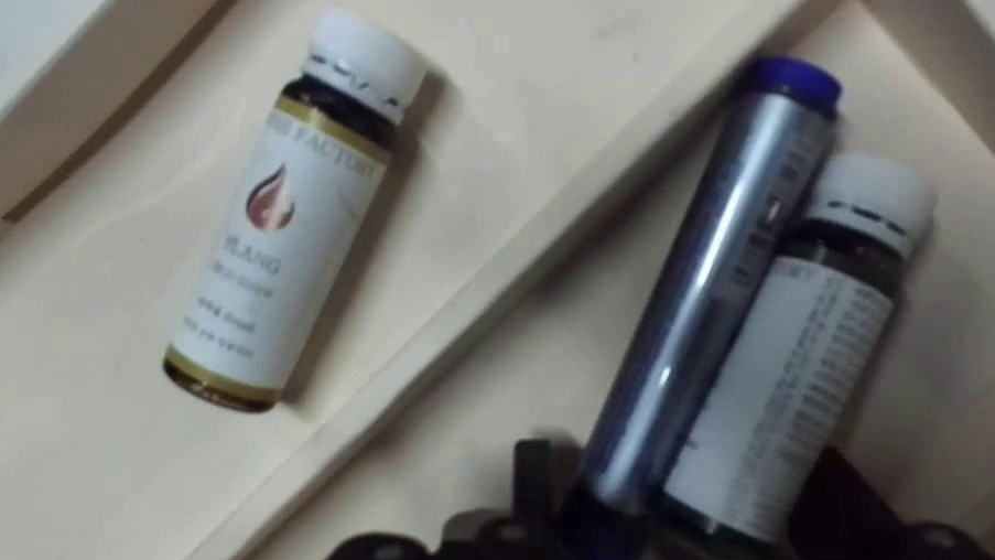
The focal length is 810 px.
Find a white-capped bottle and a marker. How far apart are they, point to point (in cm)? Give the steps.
White-capped bottle: pixel (781, 397), depth ≈ 15.1 cm
Marker: pixel (698, 298), depth ≈ 15.3 cm
Offset across the image ≈ 2.4 cm
Depth offset = 15.3 − 15.1 = 0.2 cm
Total distance = √(offset across the image² + depth offset²) = √(2.4² + 0.2²) = 2.4 cm
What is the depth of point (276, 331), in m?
0.16
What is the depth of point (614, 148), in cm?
16.4
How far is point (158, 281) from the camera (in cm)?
17.8
